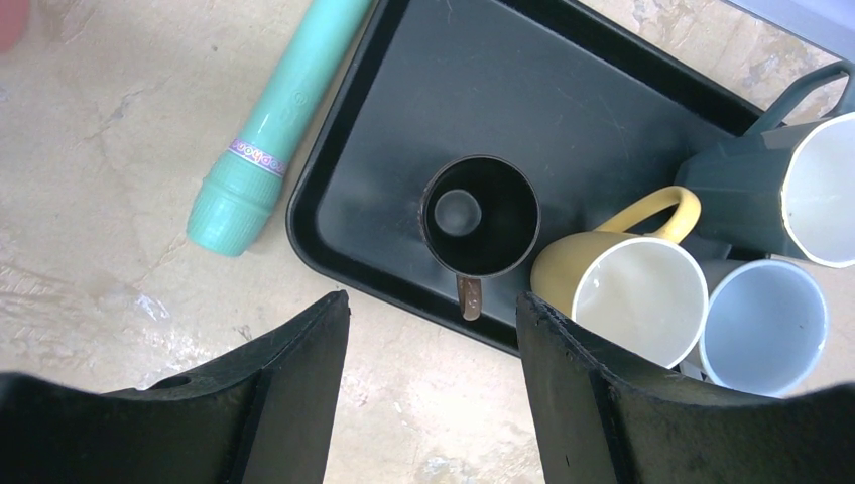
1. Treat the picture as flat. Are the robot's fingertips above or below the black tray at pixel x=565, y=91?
Below
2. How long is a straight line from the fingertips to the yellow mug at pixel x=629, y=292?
20.6 cm
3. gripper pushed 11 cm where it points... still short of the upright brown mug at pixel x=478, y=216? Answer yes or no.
Yes
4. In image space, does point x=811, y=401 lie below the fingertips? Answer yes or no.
Yes
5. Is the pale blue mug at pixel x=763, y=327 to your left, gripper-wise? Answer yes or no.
No
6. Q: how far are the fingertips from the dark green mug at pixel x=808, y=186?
28.5 cm
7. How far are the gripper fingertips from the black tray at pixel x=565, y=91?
24.6 cm
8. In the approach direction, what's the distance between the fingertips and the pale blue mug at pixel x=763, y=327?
7.7 cm
